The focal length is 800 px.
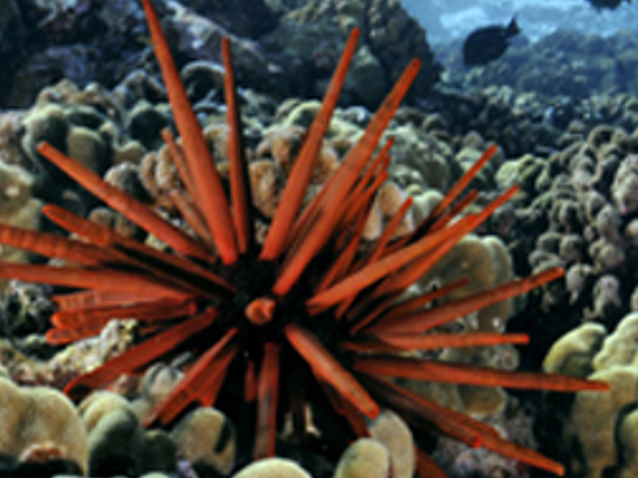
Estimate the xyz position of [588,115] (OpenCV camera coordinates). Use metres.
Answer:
(3.60, -1.66, 10.69)

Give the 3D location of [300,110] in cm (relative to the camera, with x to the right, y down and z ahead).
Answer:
(-10, -64, 397)

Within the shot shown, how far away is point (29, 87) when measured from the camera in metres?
6.02

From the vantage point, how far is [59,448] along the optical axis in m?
1.37

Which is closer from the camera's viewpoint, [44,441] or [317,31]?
[44,441]

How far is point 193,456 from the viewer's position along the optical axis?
169 cm

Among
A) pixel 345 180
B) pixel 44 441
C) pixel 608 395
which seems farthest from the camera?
pixel 608 395

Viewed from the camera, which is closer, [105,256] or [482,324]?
[105,256]

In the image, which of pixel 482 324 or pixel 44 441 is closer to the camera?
pixel 44 441

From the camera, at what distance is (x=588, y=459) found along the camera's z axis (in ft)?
9.56

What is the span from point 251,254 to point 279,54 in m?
5.93

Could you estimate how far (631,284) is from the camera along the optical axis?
12.8 feet

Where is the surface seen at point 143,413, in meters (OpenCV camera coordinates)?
(-0.39, 0.39, 1.77)

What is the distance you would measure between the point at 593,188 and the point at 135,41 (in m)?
3.75

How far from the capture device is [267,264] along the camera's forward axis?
1.75 meters

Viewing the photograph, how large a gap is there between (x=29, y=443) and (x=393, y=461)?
29.5 inches

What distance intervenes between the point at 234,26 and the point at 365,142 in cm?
666

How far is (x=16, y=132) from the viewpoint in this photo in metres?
2.98

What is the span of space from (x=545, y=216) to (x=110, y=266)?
3.35 meters

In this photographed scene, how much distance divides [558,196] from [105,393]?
345cm

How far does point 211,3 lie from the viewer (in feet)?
27.1

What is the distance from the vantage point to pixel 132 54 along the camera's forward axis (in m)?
6.14

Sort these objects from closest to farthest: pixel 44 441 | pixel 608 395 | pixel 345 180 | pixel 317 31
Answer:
pixel 44 441 < pixel 345 180 < pixel 608 395 < pixel 317 31
